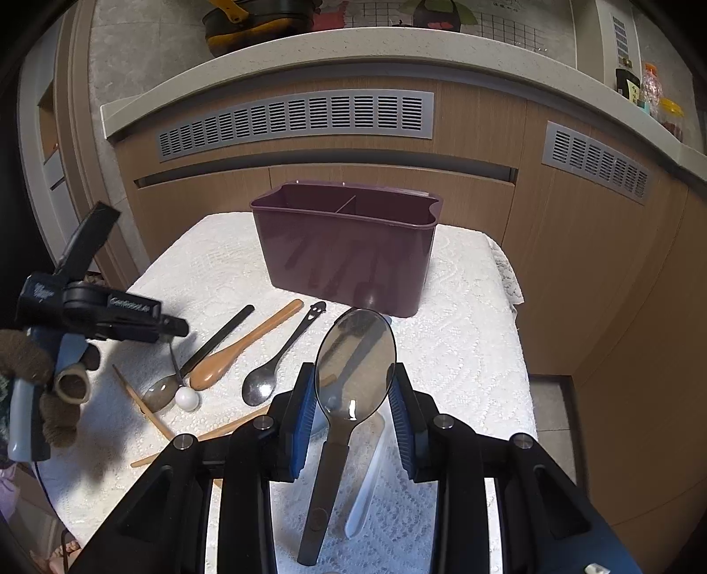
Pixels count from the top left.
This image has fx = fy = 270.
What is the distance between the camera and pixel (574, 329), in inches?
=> Close to 20.6 inches.
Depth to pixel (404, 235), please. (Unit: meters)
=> The depth is 0.215 meters.
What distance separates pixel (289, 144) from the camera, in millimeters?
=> It's roughly 414 millimeters from the lens.
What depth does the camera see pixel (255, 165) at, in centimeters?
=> About 46.0 centimeters.
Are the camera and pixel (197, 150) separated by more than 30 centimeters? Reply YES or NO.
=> YES.
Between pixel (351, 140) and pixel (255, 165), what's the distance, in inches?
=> I'd say 7.8 inches.
